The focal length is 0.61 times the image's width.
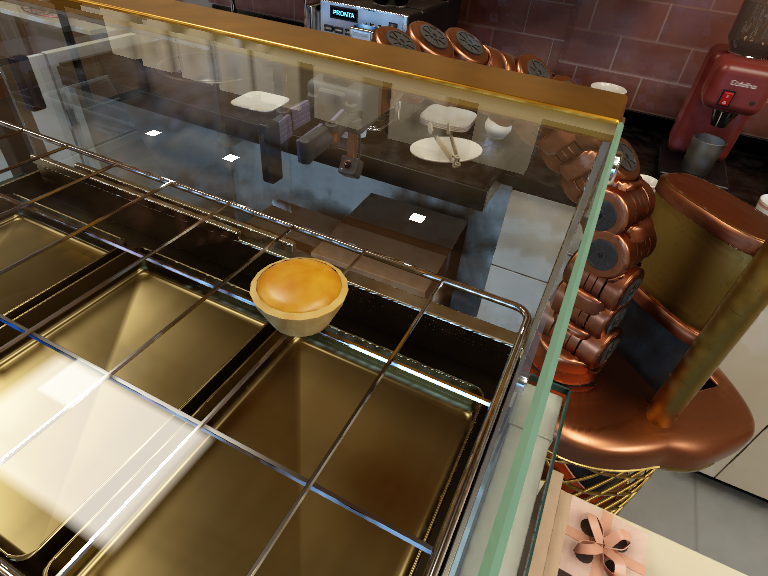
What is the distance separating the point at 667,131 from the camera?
1540 mm

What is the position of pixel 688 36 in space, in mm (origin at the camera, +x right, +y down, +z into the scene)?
(887, -732, 1393)

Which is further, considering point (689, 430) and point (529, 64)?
point (689, 430)

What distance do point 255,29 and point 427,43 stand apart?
34.0cm

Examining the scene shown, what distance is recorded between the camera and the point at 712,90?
3.739 ft

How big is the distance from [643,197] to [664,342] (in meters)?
0.346

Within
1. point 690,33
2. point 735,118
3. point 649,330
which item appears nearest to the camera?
point 649,330

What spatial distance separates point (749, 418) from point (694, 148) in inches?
26.71

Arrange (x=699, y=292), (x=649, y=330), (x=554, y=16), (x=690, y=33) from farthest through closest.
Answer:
(x=554, y=16)
(x=690, y=33)
(x=649, y=330)
(x=699, y=292)

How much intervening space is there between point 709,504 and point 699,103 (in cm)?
124.1

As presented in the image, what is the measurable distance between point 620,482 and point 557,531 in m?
0.791

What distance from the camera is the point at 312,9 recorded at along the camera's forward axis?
1.253m

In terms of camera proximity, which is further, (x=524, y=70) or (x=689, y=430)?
(x=689, y=430)

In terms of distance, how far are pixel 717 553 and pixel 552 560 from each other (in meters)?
1.427

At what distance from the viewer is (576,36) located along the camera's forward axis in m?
1.516

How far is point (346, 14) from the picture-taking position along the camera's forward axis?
1.243 meters

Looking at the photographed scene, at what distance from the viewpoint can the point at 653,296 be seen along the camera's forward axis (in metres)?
0.990

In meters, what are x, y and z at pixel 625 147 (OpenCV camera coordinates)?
(0.403, -0.235, 0.799)

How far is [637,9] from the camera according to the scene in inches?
55.54

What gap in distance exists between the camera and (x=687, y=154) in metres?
1.260

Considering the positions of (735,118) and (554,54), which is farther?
(554,54)

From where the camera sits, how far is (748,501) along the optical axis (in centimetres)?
156.7

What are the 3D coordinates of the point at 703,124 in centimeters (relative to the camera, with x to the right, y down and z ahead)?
(85.3, -43.7, 127.8)
